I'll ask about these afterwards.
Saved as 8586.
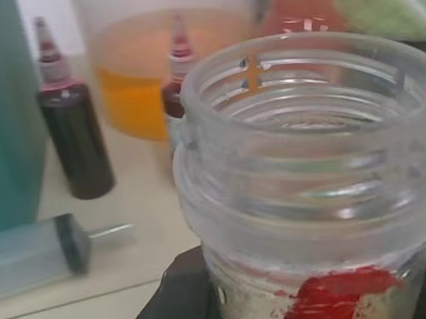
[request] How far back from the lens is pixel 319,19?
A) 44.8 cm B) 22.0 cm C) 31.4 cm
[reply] C
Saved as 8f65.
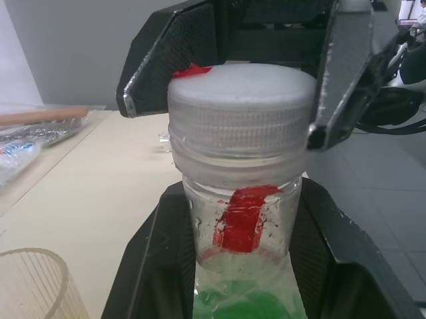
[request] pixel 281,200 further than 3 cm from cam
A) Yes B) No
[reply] A
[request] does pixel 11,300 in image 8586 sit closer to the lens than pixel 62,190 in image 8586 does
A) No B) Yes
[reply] B
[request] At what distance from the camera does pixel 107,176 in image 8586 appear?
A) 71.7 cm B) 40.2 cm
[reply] B
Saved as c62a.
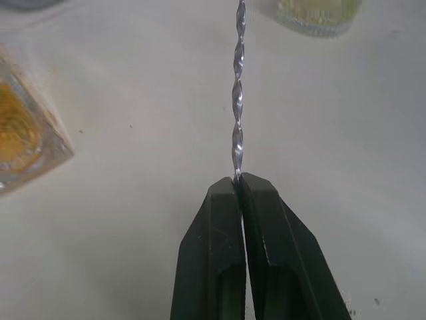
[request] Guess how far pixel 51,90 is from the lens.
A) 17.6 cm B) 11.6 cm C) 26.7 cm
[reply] A
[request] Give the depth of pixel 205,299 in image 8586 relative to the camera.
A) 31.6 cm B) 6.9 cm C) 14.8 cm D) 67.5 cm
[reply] B
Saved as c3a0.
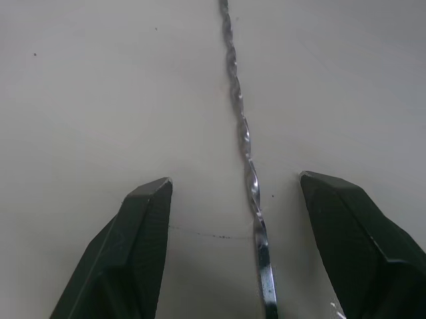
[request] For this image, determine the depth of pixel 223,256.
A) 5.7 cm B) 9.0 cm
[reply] B
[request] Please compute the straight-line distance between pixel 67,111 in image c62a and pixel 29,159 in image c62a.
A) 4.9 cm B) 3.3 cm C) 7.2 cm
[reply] A
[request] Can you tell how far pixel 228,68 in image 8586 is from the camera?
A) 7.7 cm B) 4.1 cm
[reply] A
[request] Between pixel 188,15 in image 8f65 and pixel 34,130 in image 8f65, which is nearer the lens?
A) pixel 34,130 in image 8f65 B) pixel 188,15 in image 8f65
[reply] B
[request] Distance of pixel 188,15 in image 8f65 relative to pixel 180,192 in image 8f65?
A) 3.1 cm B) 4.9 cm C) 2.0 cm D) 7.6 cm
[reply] B
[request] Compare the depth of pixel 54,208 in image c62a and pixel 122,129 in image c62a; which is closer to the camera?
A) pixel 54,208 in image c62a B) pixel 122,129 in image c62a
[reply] A
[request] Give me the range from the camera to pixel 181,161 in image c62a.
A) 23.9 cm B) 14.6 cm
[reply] B
